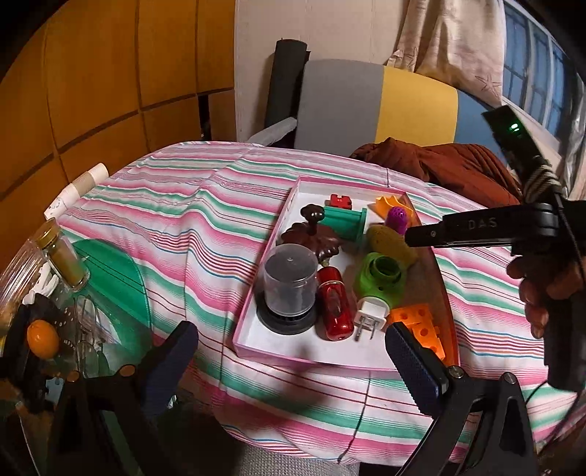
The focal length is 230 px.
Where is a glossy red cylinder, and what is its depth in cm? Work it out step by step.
Pixel: (333, 305)
Opposite edges: (321, 305), (348, 300)
Size in pixels = sqrt((348 - 321)**2 + (305 - 300)**2) = 27 px
Actual size ~ 2.4 cm
Distance = focal length * actual size / size in pixels = 230 * 2.4 / 27 = 20.4 cm
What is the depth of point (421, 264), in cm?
24.6
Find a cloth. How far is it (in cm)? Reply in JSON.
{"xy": [227, 227], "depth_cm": 30.7}
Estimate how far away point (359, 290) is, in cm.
20.1
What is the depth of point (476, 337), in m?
0.179
